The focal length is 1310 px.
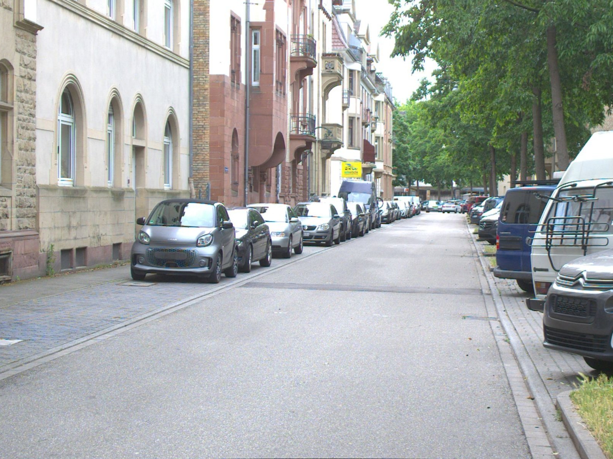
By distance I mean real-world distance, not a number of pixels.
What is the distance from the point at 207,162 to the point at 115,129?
48.8ft

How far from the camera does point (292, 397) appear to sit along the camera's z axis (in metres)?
10.9

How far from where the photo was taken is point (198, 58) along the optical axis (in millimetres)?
37208

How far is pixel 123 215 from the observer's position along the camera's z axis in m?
28.9

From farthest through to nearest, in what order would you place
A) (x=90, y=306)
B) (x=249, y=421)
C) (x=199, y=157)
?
(x=199, y=157), (x=90, y=306), (x=249, y=421)

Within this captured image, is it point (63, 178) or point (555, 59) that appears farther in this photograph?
point (555, 59)

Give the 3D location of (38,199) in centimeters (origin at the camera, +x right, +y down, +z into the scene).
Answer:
(-475, -54, 2326)

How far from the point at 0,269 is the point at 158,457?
44.9 ft

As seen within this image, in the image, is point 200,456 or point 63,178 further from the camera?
point 63,178

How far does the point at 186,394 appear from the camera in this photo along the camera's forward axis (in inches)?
436

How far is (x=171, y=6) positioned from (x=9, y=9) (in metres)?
12.3

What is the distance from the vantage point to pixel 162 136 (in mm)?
32748

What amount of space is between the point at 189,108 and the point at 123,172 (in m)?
6.41

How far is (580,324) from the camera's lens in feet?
37.7

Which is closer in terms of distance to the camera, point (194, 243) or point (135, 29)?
point (194, 243)

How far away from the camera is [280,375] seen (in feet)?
40.5

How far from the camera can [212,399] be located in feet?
35.5

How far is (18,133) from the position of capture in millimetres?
22589

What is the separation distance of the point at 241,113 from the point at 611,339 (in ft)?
110

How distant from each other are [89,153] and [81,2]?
3.16m

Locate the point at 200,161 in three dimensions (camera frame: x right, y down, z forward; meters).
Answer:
(-3.03, -1.92, 37.38)

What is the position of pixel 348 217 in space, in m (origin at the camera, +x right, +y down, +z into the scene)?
(1.45, -0.39, 44.66)

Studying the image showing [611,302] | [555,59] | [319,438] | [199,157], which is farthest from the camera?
[199,157]
